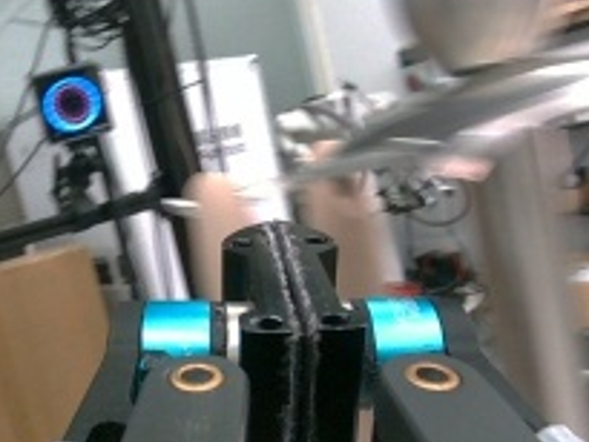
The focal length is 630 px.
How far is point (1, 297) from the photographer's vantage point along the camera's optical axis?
5.618ft

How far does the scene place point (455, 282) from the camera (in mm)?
3102

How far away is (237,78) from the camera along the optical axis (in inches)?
91.57

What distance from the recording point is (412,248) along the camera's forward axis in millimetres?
3386

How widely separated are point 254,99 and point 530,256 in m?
2.31

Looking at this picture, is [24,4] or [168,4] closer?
[168,4]

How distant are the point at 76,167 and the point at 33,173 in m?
1.34

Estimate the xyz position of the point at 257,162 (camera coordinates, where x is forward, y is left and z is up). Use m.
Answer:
(2.357, 0.147, 0.218)

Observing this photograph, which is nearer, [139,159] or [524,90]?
[524,90]

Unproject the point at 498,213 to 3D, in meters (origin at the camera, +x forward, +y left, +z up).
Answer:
(0.133, -0.040, 0.001)

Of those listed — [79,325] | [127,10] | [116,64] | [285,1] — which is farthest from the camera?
[285,1]

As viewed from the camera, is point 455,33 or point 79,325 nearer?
point 455,33

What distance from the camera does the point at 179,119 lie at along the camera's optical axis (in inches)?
51.17

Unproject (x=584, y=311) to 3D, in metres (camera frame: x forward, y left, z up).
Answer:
(2.312, -1.001, -0.321)

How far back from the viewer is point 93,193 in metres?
1.22

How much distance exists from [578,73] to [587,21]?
2.92 metres

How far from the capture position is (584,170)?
293.9 cm

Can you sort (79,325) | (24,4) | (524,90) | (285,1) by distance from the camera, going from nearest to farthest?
1. (524,90)
2. (79,325)
3. (24,4)
4. (285,1)

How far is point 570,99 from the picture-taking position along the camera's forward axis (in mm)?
118

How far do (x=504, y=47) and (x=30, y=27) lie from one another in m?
2.95

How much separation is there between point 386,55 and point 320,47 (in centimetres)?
41.8

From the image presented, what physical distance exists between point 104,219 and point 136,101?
26.5 cm

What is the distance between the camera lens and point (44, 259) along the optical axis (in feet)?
5.99
